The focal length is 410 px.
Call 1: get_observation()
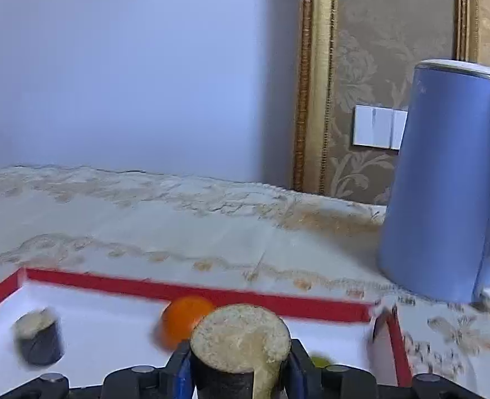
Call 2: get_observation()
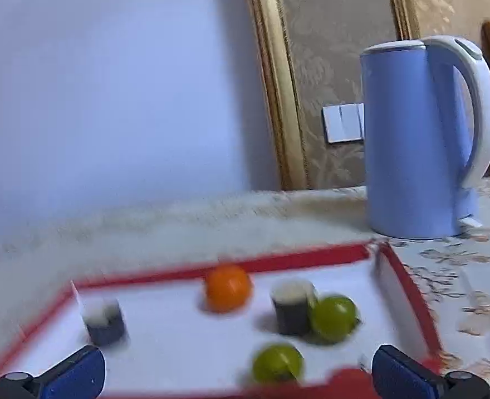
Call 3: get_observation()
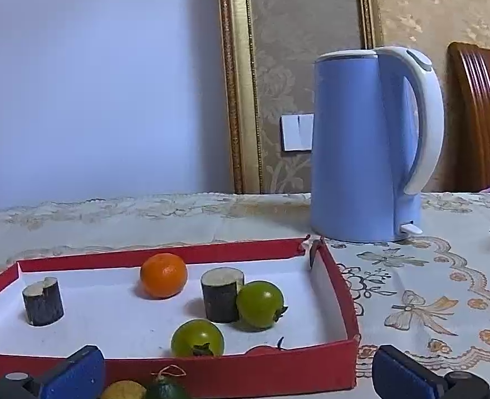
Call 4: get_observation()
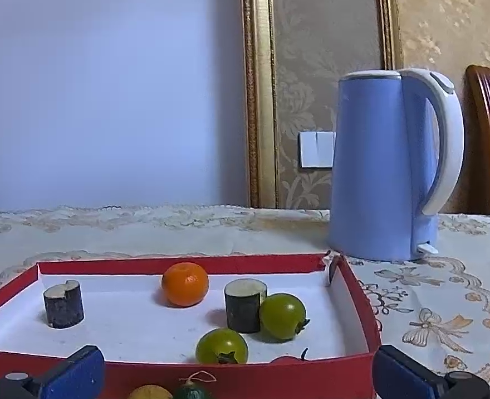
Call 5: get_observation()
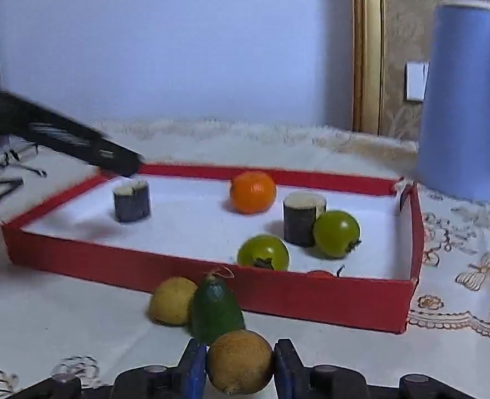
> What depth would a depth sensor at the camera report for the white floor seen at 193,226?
0.371 m.
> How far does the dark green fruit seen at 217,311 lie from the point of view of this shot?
0.199 m.
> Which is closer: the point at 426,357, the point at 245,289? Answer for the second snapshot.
The point at 426,357.
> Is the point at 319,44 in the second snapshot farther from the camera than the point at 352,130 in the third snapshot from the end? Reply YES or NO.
YES.
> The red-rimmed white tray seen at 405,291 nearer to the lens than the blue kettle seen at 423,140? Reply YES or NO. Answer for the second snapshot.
YES.
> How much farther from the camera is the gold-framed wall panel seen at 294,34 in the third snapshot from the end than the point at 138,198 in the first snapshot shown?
0.358 m.
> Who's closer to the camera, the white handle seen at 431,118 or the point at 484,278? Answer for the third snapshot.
The point at 484,278.
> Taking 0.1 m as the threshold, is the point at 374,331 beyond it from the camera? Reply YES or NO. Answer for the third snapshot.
YES.
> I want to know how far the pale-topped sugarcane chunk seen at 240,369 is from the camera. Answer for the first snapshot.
0.112 m.
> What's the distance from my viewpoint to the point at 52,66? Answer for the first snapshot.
1.018 m.
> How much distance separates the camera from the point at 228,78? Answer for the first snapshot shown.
0.995 m.
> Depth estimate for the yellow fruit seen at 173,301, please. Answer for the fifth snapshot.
0.228 m.
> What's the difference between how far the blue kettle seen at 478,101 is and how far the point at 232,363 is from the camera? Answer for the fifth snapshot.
0.285 m.
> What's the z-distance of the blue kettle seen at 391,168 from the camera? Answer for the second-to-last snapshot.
0.474 m.
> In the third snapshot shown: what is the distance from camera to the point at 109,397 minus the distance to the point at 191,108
-0.906 m.
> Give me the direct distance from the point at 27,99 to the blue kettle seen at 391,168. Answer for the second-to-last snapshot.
1.057 m.
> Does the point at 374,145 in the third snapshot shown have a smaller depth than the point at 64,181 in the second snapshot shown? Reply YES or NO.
YES.
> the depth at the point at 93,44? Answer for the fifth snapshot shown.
1.208 m.
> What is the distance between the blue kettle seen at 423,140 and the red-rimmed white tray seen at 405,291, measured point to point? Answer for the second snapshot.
0.210 m.
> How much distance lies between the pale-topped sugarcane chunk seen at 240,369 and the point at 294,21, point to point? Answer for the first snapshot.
0.966 m.
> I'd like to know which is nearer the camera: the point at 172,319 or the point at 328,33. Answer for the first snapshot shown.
The point at 172,319.
